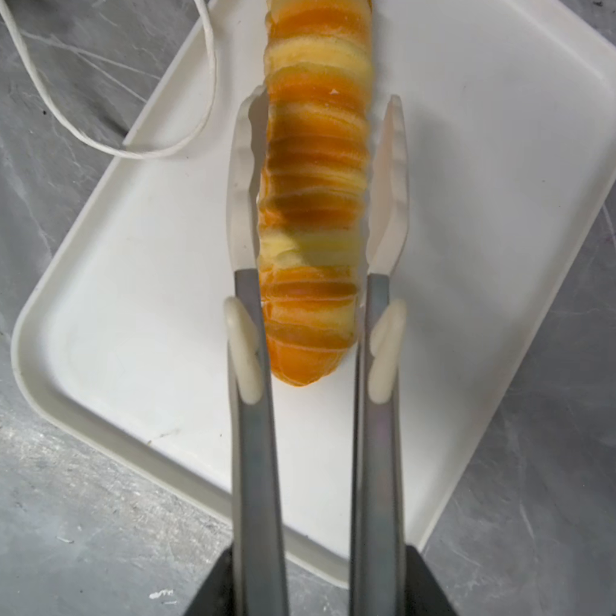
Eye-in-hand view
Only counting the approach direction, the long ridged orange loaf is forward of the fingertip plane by 14.3 centimetres.
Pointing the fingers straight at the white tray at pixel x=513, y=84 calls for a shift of 11.2 centimetres right and 10.2 centimetres up.
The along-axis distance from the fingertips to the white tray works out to 19.8 centimetres.
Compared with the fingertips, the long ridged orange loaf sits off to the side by 0.4 centimetres right.
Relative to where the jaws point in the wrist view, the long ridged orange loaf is 10.4 centimetres up.
